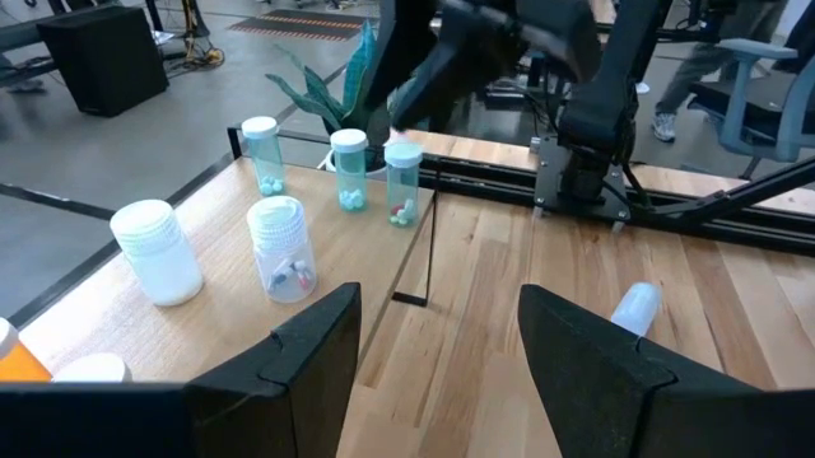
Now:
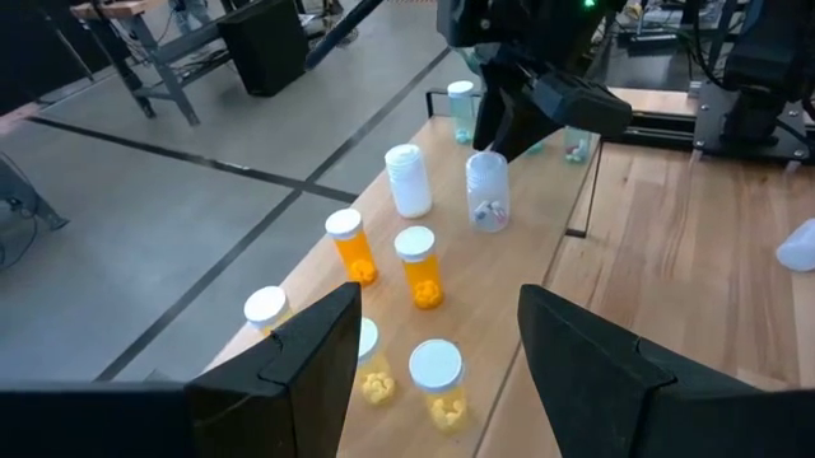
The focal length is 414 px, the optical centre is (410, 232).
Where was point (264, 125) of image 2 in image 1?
[98, 149]
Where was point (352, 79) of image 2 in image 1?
[213, 106]
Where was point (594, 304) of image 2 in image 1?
[433, 391]
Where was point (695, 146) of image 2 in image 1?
[536, 203]
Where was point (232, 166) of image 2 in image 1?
[46, 196]
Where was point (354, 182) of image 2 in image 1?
hidden
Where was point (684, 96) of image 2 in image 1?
[526, 150]
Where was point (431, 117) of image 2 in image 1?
[237, 159]
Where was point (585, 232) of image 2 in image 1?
[425, 299]
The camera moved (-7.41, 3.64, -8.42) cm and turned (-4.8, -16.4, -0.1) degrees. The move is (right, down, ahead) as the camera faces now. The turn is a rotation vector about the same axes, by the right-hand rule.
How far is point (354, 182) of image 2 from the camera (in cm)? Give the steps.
In image 1: hidden, so can't triangulate
Depth ~ 221.5 cm
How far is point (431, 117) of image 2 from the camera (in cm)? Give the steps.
In image 1: (237, 159)
Lens distortion: small
Without the rotation = (237, 159) rotated by (4.8, 16.4, 0.1) degrees = (363, 129)
Disparity in x = 363 - 431 = -68 px
Pixels from centre = 363 - 410 = -47 px
Depth = (focal length * move right - pixels from centre * move ahead) / disparity = (414 * (-7.41) - (-47) * (-8.42)) / (-68) = (-3067.74 - 395.74) / (-68) = -3463.48 / (-68) = 50.9 cm
